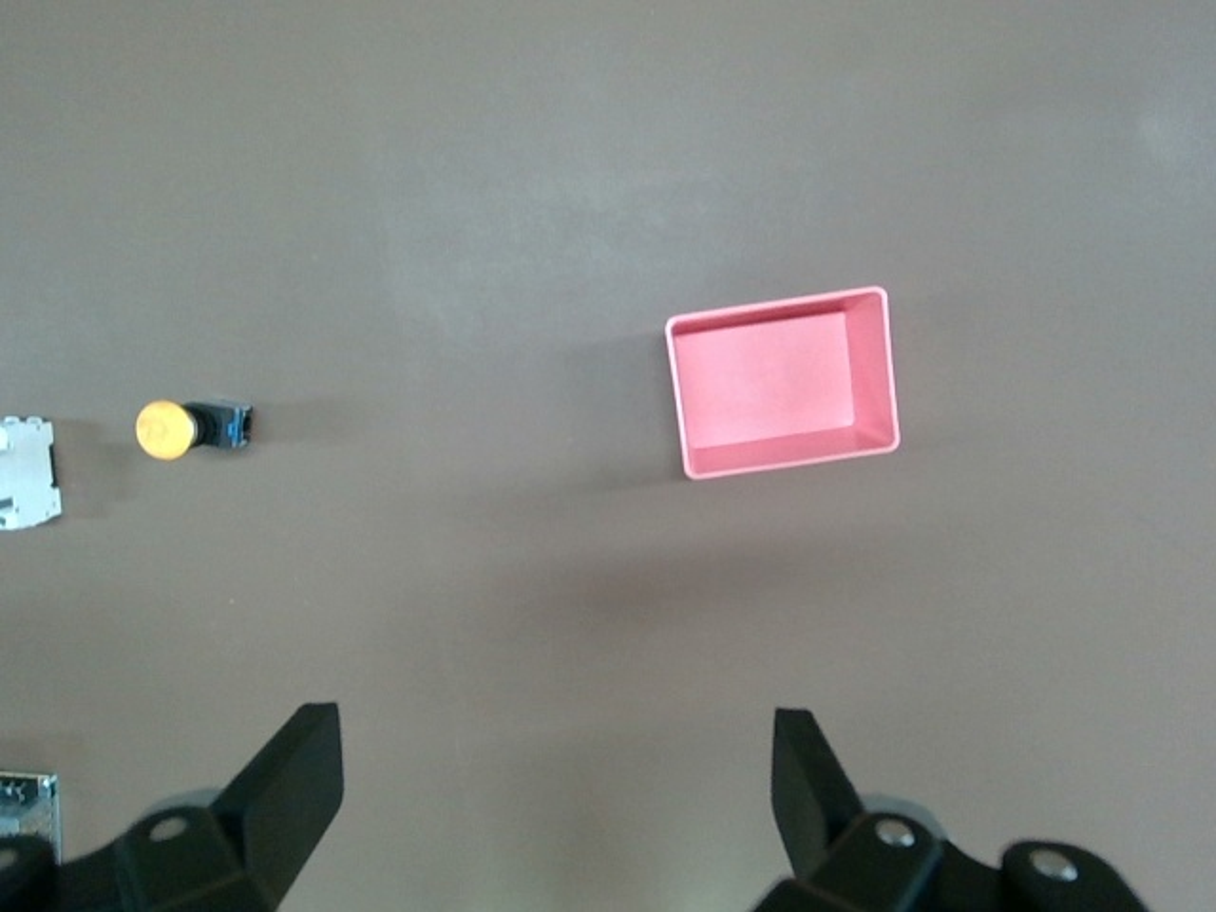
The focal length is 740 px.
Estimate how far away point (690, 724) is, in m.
0.598
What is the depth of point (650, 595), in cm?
58.1
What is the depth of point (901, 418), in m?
0.553
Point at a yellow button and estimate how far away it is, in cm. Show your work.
Pixel: (166, 428)
Opposite edges: (135, 430), (196, 430)
Size in pixels = 196 − 135 = 61 px
True size ≈ 4.2 cm
Depth = focal length × true size ÷ size in pixels = 740 × 4.2 ÷ 61 = 51.0 cm
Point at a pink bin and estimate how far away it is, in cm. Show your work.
Pixel: (783, 380)
Opposite edges: (677, 397), (891, 368)
Size in pixels = √((891 − 677)² + (397 − 368)²) = 216 px
True size ≈ 15.3 cm
Depth = focal length × true size ÷ size in pixels = 740 × 15.3 ÷ 216 = 52.4 cm
